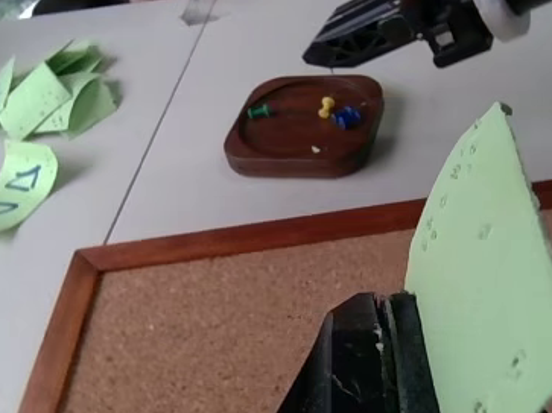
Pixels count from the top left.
Question: Checking: how far is the corkboard located at (183, 400) from my camera right now?
Answer: 9.8 inches

Question: What is the depth value of the point at (298, 400)?
Answer: 2.8 inches

Question: Between the green note located at (498, 310) and the corkboard located at (183, 400), how far is it?
Answer: 8.4 inches

Question: Work out how far the green note located at (498, 310) is from the camera's viewpoint.
Answer: 2.3 inches

Question: i need the depth for the point at (61, 173)
Answer: 17.1 inches

Question: How much farther from the viewer is the point at (84, 160) than the point at (175, 252)?
Answer: 5.0 inches

Question: camera to the point at (143, 293) distance pls
Answer: 11.8 inches

